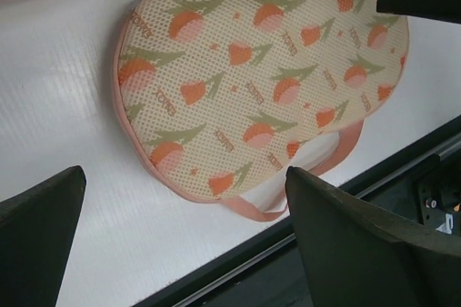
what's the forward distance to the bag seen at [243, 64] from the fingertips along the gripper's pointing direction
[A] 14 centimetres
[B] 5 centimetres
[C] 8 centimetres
A
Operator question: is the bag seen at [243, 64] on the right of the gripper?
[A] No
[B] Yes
B
